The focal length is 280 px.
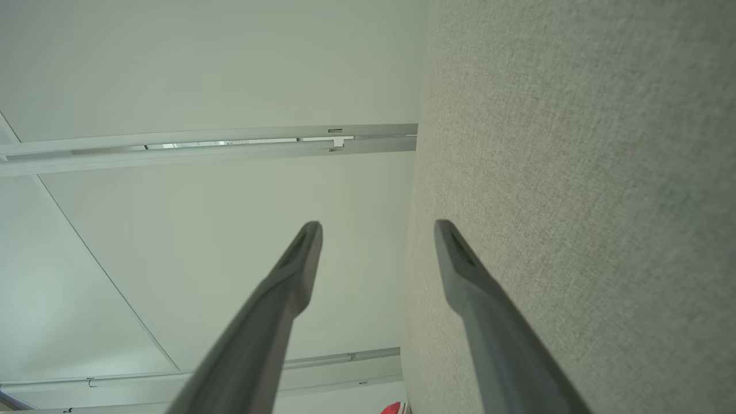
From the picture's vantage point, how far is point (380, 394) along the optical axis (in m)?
1.147

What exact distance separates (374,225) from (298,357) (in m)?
0.772

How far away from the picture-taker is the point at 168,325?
39.53 inches

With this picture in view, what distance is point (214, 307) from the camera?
3.240 ft

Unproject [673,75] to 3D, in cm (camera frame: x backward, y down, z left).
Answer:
(-9.4, -4.6, -10.8)

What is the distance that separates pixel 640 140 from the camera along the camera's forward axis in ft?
0.353

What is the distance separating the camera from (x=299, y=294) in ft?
0.275

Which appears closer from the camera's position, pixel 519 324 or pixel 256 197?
pixel 519 324

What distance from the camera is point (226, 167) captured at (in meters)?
0.724

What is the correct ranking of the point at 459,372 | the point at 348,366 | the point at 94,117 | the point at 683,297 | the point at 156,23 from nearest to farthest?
the point at 683,297
the point at 459,372
the point at 156,23
the point at 94,117
the point at 348,366

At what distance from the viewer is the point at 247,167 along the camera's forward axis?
734mm

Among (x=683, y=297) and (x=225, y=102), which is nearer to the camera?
(x=683, y=297)

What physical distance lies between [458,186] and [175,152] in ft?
2.303

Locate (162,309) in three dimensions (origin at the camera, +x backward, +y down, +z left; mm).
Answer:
(-957, 354, 704)

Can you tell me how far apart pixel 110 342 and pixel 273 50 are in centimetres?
121.0

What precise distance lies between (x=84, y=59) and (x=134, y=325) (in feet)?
2.863

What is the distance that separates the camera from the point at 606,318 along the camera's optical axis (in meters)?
0.127
